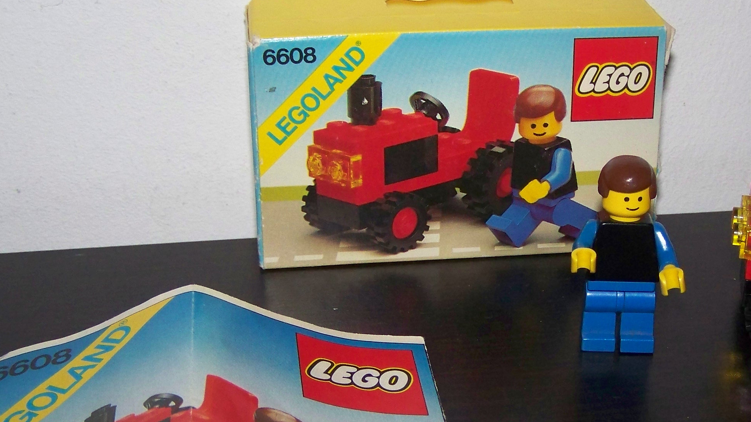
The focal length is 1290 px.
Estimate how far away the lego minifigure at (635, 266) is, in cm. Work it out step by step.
Opposite edges: (616, 156), (640, 353)
Actual size ≈ 4.3 cm
Size in the image = √((640 - 616)² + (353 - 156)²) = 198 px
Depth = focal length × actual size / size in the image = 1290 × 4.3 / 198 = 28.0 cm
